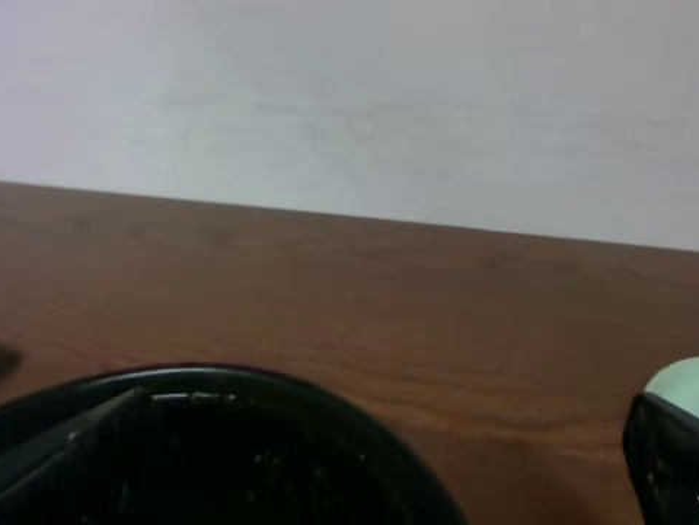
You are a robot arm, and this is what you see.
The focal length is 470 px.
So how far away from us is the spot at (109, 315) in this picture?
1. 448 millimeters
2. 238 millimeters

1. 448 millimeters

Not the pixel distance, the real one: how far is the spot at (460, 283) from the spot at (500, 146)?
1. 1036 millimeters
2. 182 millimeters
3. 580 millimeters
4. 325 millimeters

2. 182 millimeters

If you measured straight from the spot at (685, 85) to the spot at (586, 215) with a ruler, what would you get?
1. 48 millimeters
2. 325 millimeters
3. 91 millimeters
4. 172 millimeters

4. 172 millimeters

